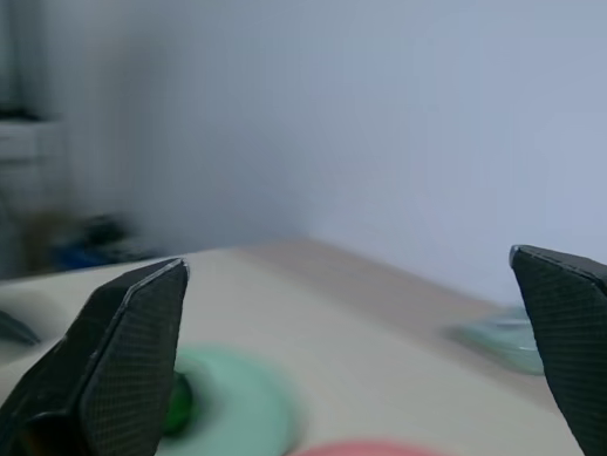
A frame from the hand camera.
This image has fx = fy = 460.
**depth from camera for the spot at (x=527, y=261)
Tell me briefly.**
Approximately 0.094 metres.

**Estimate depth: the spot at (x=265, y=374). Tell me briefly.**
Estimated at 0.414 metres.

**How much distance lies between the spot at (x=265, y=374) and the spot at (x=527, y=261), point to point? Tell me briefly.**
Somewhere around 0.353 metres.

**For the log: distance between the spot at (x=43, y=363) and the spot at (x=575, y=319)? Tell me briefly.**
It comes to 0.084 metres.

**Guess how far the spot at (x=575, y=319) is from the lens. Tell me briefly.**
Roughly 0.078 metres.

